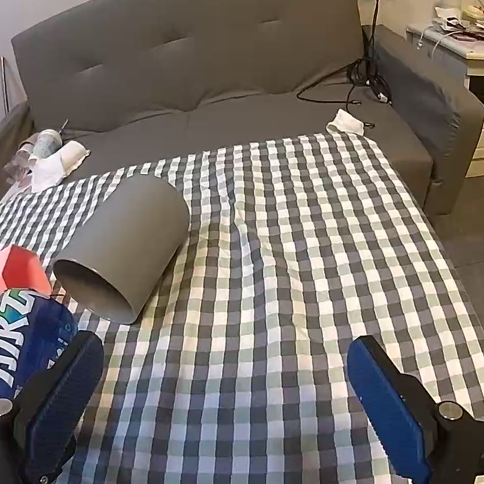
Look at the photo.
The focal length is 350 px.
Prompt: Were the wrist camera rolled upside down about its lens axis, would the blue bottle at (27, 329) show up to the right or left of the grey cup at (112, 266)?
1) left 2) right
Response: 2

Prompt: If you cut the photo vertically between the grey cup at (112, 266) and the blue bottle at (27, 329), would the blue bottle at (27, 329) be on the left-hand piece?
1) no 2) yes
Response: 2

